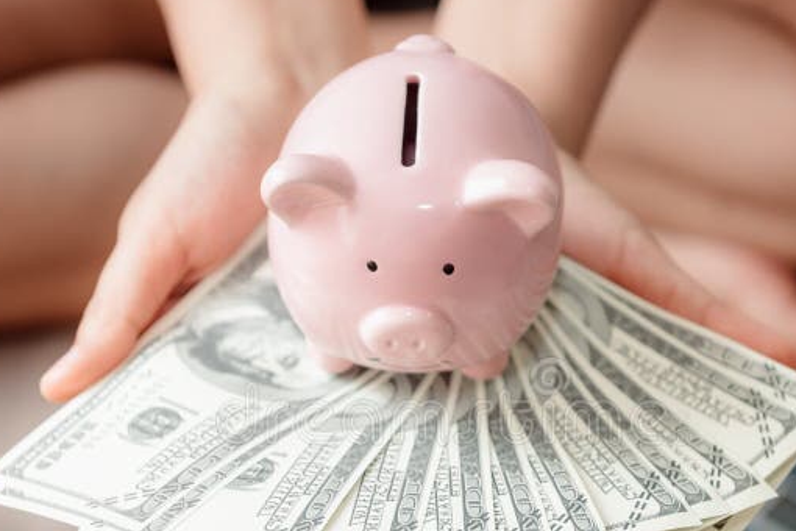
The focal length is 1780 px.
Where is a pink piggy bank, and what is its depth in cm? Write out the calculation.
Pixel: (415, 214)
Endpoints: (403, 370), (428, 36)
Size in the image = sqrt((428 - 403)^2 + (370 - 36)^2) = 335 px
Actual size ≈ 10.3 cm
Depth = focal length * actual size / size in the image = 1780 * 10.3 / 335 = 54.7 cm
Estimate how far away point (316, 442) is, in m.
0.594
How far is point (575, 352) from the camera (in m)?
0.631
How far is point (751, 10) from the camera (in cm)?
84.2
